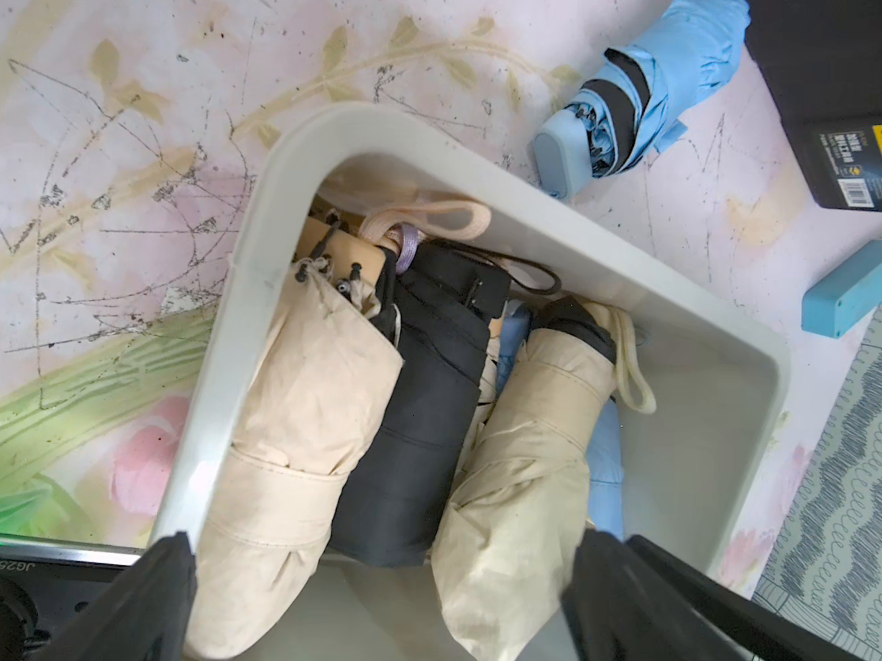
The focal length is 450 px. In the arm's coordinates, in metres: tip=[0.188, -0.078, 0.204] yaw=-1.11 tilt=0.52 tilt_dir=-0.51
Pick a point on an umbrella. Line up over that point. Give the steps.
Umbrella: pixel (329, 367)
Where the gripper would land: (296, 421)
Offset right in the picture ≈ 0.012 m
Offset up in the picture ≈ 0.019 m
Picture right, in the arm's axes = (cos(yaw), sin(yaw)) = (cos(-1.11), sin(-1.11)) = (0.445, -0.896)
Picture up, in the arm's axes = (-sin(yaw), cos(yaw)) = (0.896, 0.445)
Move = offset right × picture right + offset up × picture up = 0.012 × (0.445, -0.896) + 0.019 × (0.896, 0.445) = (0.022, -0.002) m
Goal = tip + move = (0.188, -0.078) + (0.022, -0.002) = (0.210, -0.080) m
Distance to move = √(0.022² + (-0.002)²) = 0.022 m
Lined up already (within 0.02 m)? 0.022 ≥ 0.02, so no
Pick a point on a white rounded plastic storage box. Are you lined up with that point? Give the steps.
White rounded plastic storage box: pixel (715, 361)
Where the gripper would land: (296, 421)
Offset right in the picture ≈ 0.246 m
Offset up in the picture ≈ -0.012 m (measured in the arm's xy plane; from this camera angle, the point appears above the landing spot)
Picture right, in the arm's axes = (cos(yaw), sin(yaw)) = (cos(-1.11), sin(-1.11)) = (0.445, -0.896)
Picture up, in the arm's axes = (-sin(yaw), cos(yaw)) = (0.896, 0.445)
Move = offset right × picture right + offset up × picture up = 0.246 × (0.445, -0.896) + (-0.012) × (0.896, 0.445) = (0.099, -0.226) m
Goal = tip + move = (0.188, -0.078) + (0.099, -0.226) = (0.287, -0.304) m
Distance to move = √(0.099² + (-0.226)²) = 0.247 m
Lined up (within 0.02 m)? 0.247 ≥ 0.02, so no
